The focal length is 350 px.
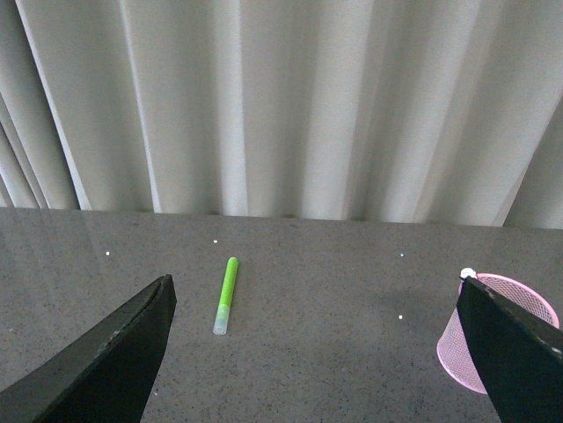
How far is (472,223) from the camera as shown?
688mm

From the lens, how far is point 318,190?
63.7 centimetres

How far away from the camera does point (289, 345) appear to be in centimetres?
41.9

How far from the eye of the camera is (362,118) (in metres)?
0.56

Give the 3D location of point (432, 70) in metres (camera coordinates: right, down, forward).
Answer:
(0.226, -0.218, 0.521)

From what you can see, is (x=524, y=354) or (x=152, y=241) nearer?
(x=524, y=354)

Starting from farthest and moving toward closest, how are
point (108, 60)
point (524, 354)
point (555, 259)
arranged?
1. point (555, 259)
2. point (108, 60)
3. point (524, 354)

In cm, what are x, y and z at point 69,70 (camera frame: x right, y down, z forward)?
(-31.2, -21.4, 51.3)

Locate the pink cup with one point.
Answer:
(457,347)

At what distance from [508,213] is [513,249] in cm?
10.5

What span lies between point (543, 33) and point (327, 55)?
31.1 centimetres

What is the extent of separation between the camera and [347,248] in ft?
1.92

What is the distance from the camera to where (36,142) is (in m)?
0.57

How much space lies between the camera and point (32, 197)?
0.64 meters

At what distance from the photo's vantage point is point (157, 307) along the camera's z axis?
3.42 inches

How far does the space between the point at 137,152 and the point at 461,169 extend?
59.2 cm

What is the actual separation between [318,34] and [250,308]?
15.61 inches

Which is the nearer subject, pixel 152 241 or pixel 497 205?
pixel 152 241
